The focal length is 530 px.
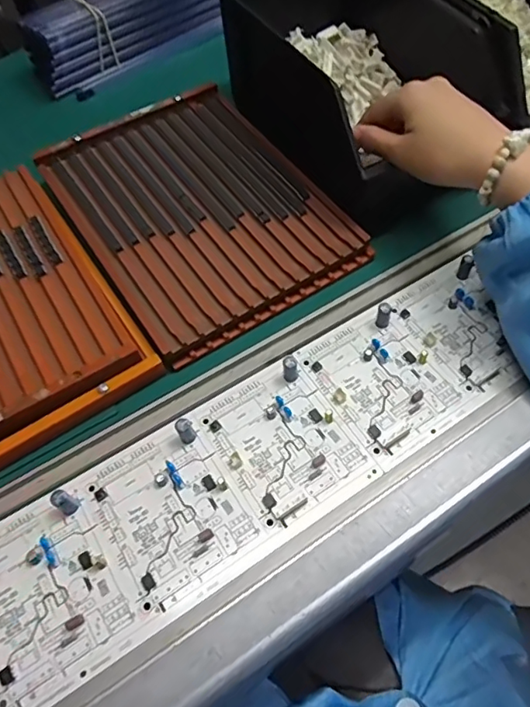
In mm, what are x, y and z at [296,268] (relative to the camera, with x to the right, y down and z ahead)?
(25, -65, 405)

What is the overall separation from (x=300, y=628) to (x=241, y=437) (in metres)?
0.125

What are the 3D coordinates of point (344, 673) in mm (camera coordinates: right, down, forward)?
(67, 268, 449)

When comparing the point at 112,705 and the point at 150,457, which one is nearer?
the point at 112,705

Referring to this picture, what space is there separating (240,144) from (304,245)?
0.433 ft

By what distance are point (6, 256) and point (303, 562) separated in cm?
31.7

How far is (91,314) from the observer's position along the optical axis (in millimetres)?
392

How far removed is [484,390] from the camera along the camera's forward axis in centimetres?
37.5

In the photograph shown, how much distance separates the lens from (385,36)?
0.503 metres

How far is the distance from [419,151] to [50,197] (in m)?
0.304

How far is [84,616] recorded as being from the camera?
0.319 m

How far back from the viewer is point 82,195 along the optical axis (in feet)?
1.483

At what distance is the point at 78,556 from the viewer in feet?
1.105

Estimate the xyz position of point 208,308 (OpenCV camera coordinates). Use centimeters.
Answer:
(-4.0, -3.3, 38.9)

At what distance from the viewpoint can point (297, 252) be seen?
412 mm

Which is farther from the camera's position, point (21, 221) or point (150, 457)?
point (21, 221)

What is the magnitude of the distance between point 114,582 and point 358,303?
257 millimetres

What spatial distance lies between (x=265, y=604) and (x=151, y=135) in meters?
0.397

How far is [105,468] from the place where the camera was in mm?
368

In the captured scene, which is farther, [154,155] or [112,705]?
[154,155]

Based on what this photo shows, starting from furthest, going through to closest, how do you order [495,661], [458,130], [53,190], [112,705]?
1. [53,190]
2. [495,661]
3. [458,130]
4. [112,705]

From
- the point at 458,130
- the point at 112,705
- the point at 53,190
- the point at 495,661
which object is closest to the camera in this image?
the point at 112,705

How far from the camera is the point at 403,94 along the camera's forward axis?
0.369 m
